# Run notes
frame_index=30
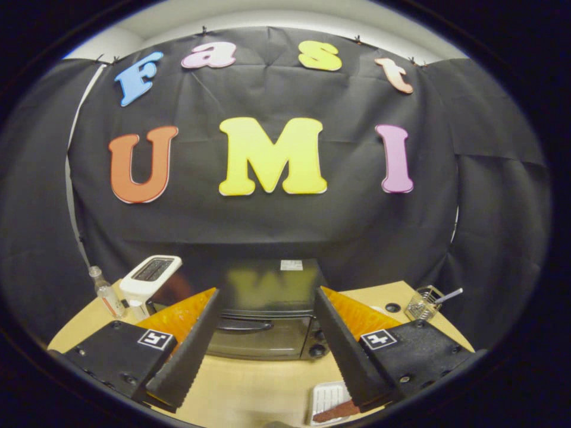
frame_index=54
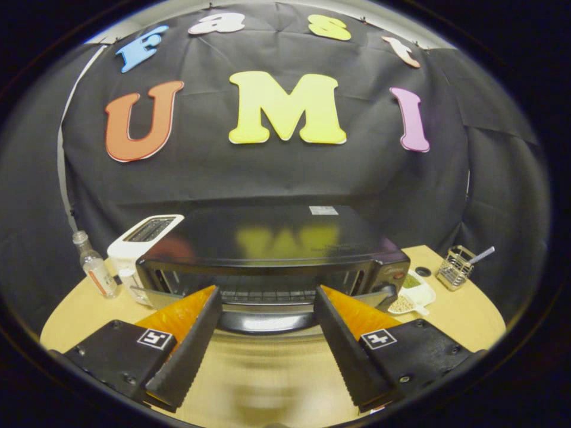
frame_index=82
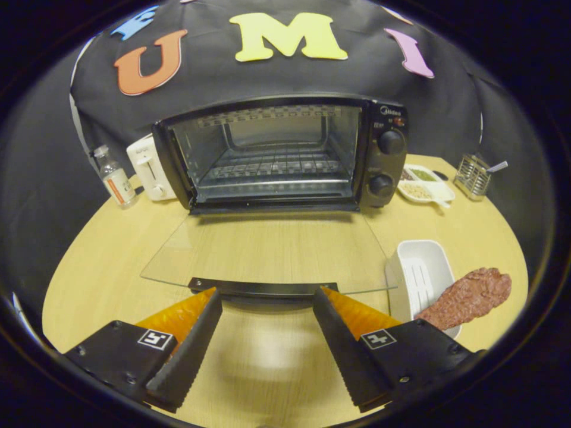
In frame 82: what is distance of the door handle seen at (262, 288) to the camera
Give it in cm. The door handle seen at (262, 288) appears at a camera distance of 16 centimeters.
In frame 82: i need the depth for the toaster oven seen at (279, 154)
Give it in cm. The toaster oven seen at (279, 154) has a depth from the camera of 41 centimeters.
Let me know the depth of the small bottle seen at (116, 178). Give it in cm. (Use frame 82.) From where the picture was taken, the small bottle seen at (116, 178) is about 31 centimeters away.
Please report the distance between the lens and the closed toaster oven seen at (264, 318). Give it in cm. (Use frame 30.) Measured from the camera, the closed toaster oven seen at (264, 318) is 25 centimeters away.
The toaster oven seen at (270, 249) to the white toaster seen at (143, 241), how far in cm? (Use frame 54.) As the crow flies, the toaster oven seen at (270, 249) to the white toaster seen at (143, 241) is 25 centimeters.
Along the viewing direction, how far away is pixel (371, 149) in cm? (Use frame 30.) Along the camera's viewing axis, pixel (371, 149) is 62 centimeters out.
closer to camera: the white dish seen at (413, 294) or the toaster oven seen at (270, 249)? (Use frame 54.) Comparing the white dish seen at (413, 294) and the toaster oven seen at (270, 249), the smaller distance from the camera belongs to the toaster oven.
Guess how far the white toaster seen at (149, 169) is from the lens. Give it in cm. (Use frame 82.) Measured from the camera, the white toaster seen at (149, 169) is 31 centimeters away.
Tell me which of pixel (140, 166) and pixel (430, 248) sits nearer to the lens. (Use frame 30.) The nearer to the camera, of pixel (140, 166) and pixel (430, 248), is pixel (140, 166).
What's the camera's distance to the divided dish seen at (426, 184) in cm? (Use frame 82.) The camera sees the divided dish seen at (426, 184) at a depth of 37 centimeters.
